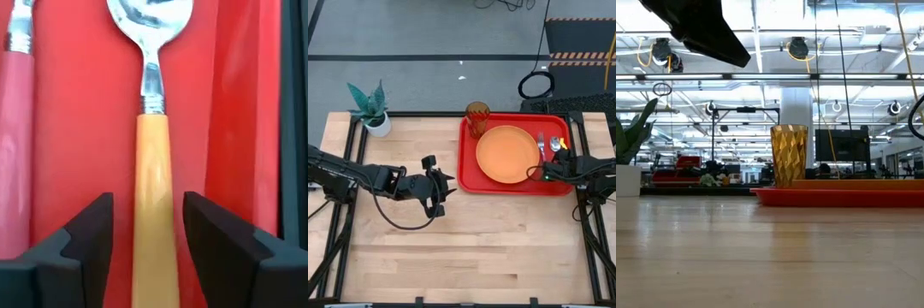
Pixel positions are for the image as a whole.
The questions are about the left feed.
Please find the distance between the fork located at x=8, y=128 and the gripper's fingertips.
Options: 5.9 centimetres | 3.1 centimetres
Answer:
5.9 centimetres
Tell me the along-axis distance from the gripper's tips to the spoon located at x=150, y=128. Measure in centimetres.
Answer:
1.2 centimetres
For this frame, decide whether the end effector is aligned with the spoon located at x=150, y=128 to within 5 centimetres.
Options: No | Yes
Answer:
Yes
